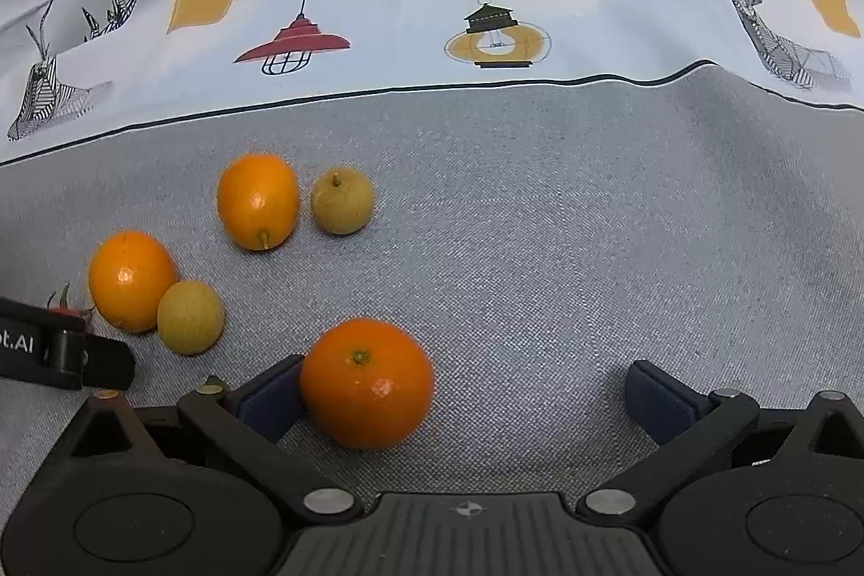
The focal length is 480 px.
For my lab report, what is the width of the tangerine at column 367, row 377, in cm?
It's about 3.6 centimeters across.
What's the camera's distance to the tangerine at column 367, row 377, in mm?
Roughly 121 millimeters.
